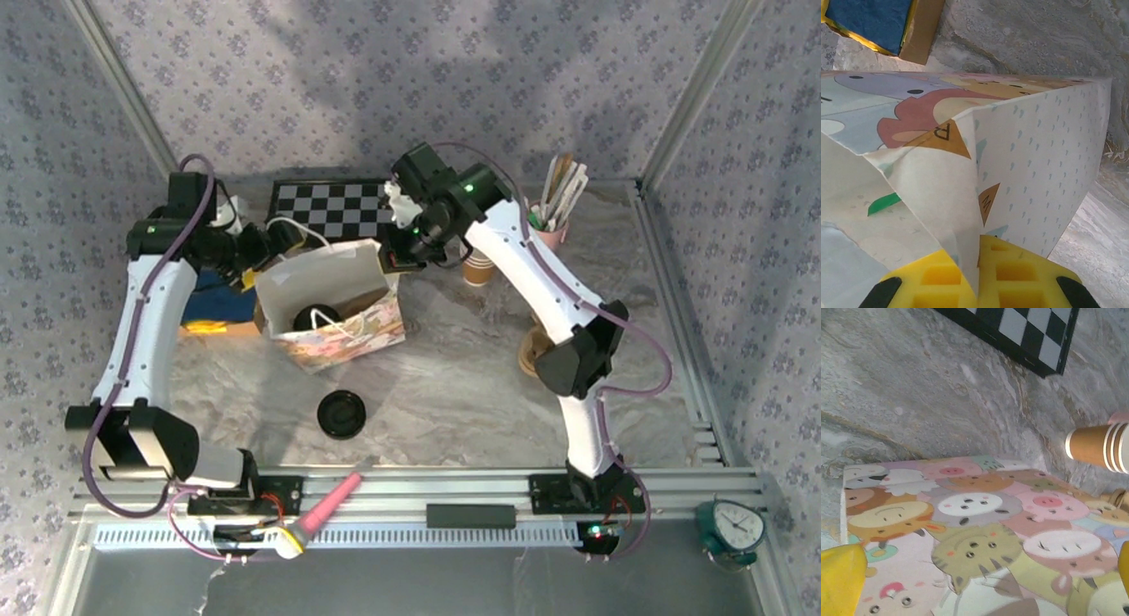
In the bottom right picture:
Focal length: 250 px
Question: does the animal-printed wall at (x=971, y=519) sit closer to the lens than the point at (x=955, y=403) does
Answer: Yes

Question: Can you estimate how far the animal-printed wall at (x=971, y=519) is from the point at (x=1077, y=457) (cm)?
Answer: About 35.5 cm apart.

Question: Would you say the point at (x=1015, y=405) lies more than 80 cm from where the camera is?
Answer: No

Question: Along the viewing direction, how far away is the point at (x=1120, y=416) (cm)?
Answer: About 54.8 cm.

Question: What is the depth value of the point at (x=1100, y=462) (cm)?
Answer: It's 42.8 cm away.

